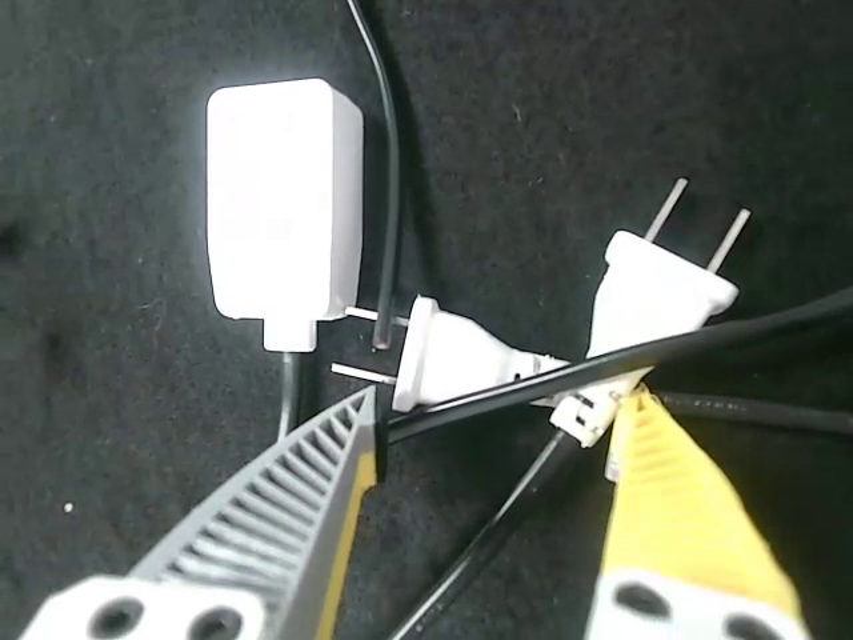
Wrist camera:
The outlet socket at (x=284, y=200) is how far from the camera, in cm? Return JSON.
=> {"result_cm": 12.7}
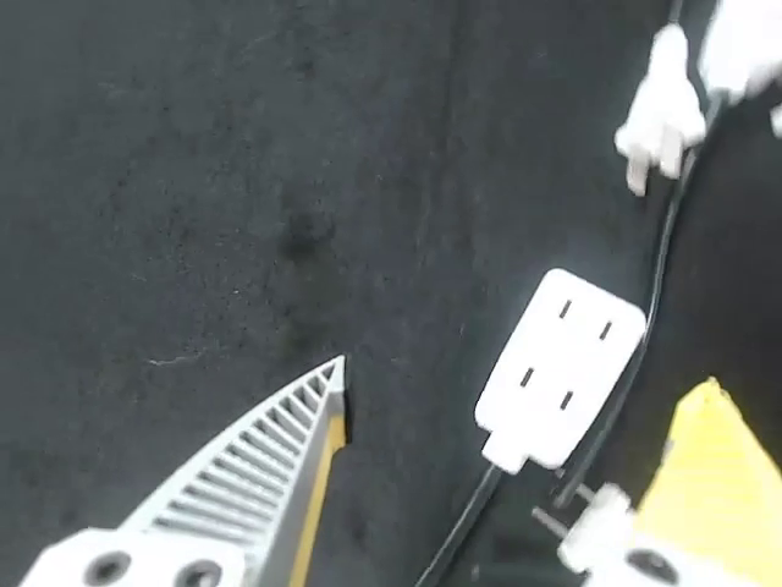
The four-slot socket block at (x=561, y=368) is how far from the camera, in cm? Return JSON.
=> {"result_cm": 15.4}
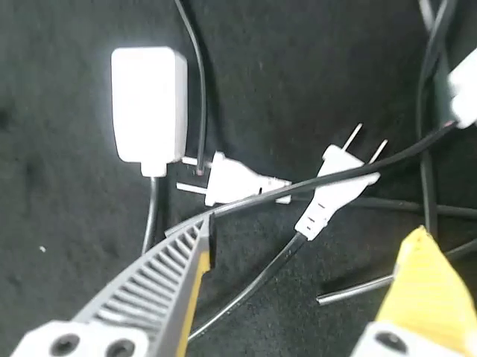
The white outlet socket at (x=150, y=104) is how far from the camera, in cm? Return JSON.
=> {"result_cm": 14.8}
